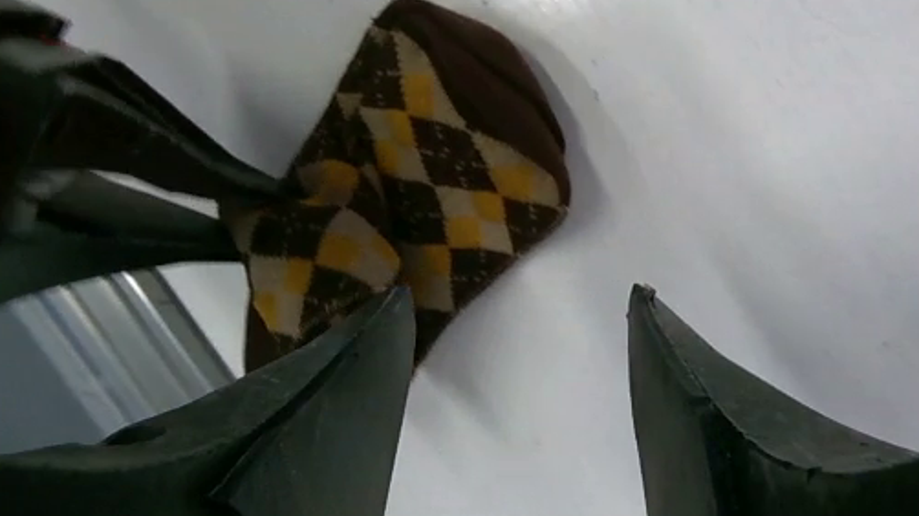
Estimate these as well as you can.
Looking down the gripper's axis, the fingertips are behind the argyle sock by 3 inches.
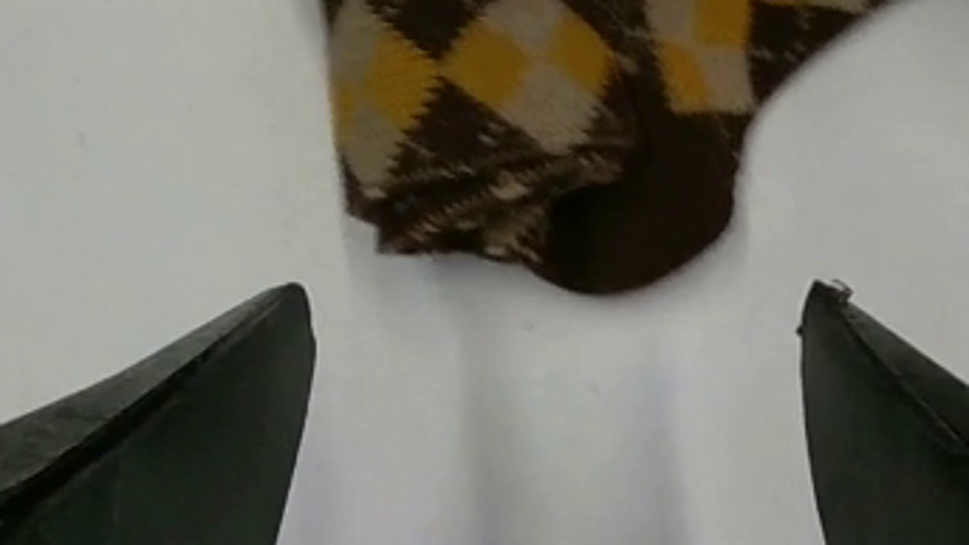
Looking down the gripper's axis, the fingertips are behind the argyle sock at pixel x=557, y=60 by 2 inches.
